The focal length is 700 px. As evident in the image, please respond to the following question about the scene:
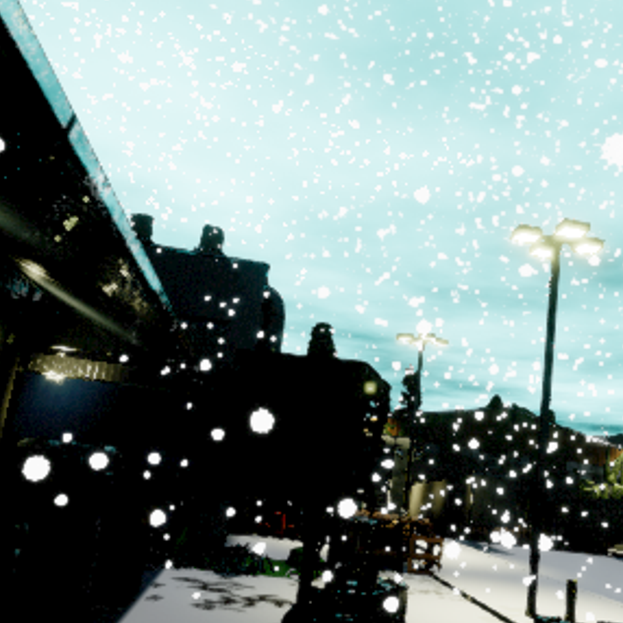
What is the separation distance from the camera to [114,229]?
851 centimetres

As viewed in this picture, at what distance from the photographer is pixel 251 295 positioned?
25431 mm

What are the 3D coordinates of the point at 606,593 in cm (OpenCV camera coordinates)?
(1107, 1059, 2463)

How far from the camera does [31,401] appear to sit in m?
24.3

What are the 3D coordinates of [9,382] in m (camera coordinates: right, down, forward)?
(-9.52, 2.35, 23.44)

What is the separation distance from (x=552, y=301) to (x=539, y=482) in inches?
187

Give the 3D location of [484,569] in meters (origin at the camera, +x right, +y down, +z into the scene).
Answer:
(6.69, 9.92, 25.72)

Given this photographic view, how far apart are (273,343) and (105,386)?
920cm

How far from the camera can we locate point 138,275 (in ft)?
34.5

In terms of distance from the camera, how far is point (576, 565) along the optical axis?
115 ft

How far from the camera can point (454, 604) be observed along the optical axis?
705 inches

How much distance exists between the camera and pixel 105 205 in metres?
7.73

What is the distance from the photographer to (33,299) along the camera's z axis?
79.3 feet

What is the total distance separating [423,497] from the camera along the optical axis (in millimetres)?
48294
